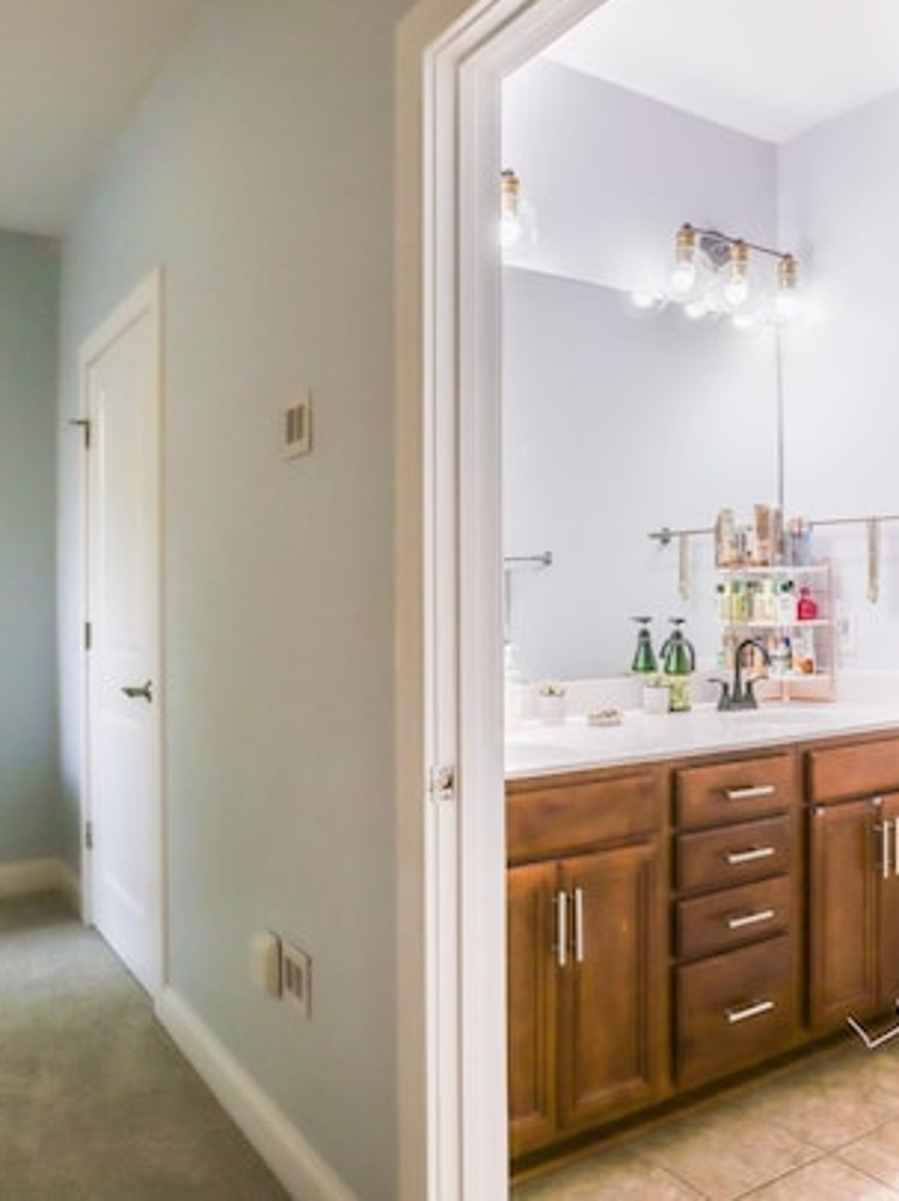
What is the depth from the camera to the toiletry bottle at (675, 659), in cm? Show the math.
Edge pixels: (677, 617), (677, 712)
Real size parallel to the image plane ≈ 26.9 cm
Size in the image = 712 − 617 = 95 px
Focal length ≈ 930 px
Distance = focal length × real size ÷ size in the image = 930 × 26.9 ÷ 95 = 263.3 cm
